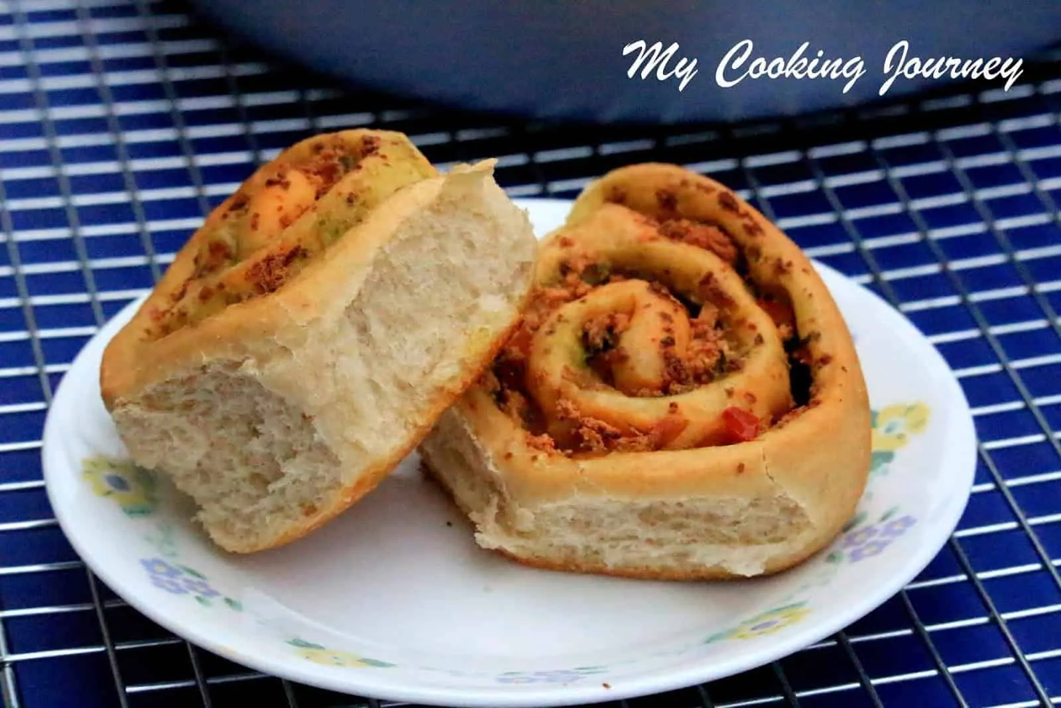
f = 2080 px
distance from camera to the baked bun at pixel (x=662, y=396), in cm? A rough figure will do.
The camera is separated from the baked bun at pixel (x=662, y=396) by 39 cm.
Is the camera closer to the point at (x=1016, y=14) than to the point at (x=728, y=571)?
no
How far from the point at (x=1016, y=14) is the baked bun at pixel (x=662, y=396), in cm? A rough figure will do.
The estimated distance from the point at (x=1016, y=14) to the baked bun at pixel (x=662, y=396) is 17 cm.
How far is the point at (x=644, y=494) from me, looking through this camera, in cm? A rough figure will do.
In camera coordinates, the point at (x=644, y=494) has a depth of 38 cm.
Estimate how far from the lens the point at (x=497, y=405) is. Measure in cm. A rough figure will do.
The camera sees the point at (x=497, y=405) at a depth of 40 cm.
